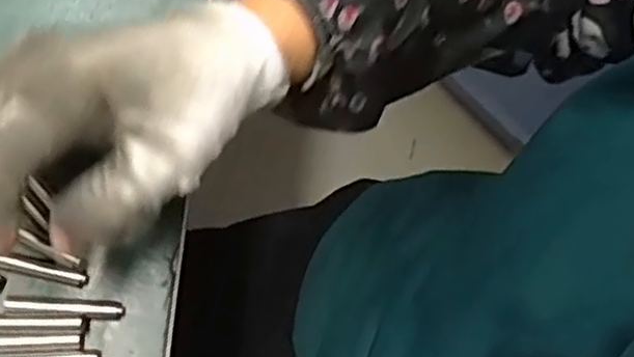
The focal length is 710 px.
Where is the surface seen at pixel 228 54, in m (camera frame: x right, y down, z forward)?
(-0.033, -0.044, 0.254)

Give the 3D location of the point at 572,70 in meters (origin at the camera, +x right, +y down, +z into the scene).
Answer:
(0.117, -0.052, 0.373)

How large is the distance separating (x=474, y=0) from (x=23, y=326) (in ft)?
0.751

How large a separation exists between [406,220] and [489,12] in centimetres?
16.5

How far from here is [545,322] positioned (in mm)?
256

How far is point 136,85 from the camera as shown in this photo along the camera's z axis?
0.231 m

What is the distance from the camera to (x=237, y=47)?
0.257 metres

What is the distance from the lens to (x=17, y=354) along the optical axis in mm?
270

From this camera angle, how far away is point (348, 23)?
0.914 feet

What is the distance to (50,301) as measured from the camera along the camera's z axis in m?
0.281

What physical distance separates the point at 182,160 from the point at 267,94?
1.84 inches

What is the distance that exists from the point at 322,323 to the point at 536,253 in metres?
0.200

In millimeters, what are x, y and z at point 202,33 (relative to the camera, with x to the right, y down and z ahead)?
(-42, -52, 253)

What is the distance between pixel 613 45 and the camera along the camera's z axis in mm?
328

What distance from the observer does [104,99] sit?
0.226m

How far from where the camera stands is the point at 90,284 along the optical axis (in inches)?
11.33

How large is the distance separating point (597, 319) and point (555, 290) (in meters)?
0.020
